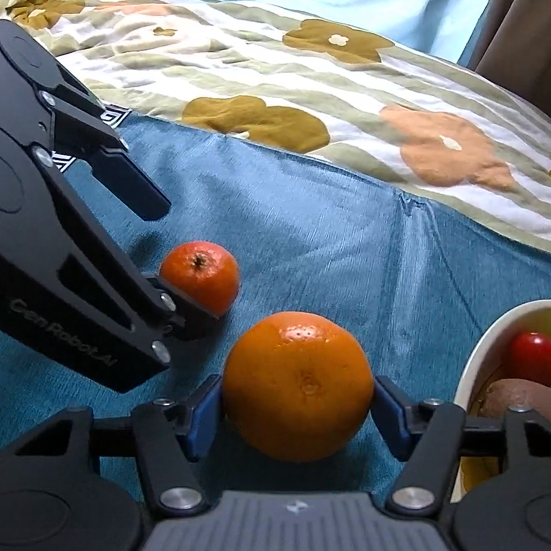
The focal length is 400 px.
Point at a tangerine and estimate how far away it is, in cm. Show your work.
Position in the image: (200, 274)
Edges: (172, 250), (236, 294)
Size in the image = √((236 - 172)² + (294 - 250)²) = 78 px
True size ≈ 3.6 cm
Depth = focal length × true size / size in the image = 400 × 3.6 / 78 = 18.5 cm
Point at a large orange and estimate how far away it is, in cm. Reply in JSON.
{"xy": [298, 386], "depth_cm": 11.7}
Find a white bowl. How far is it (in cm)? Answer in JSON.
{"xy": [550, 312], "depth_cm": 18.9}
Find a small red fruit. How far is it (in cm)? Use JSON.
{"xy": [533, 357], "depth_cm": 17.1}
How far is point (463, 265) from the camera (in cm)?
24.1
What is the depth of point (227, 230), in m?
0.22
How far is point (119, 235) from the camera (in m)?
0.21
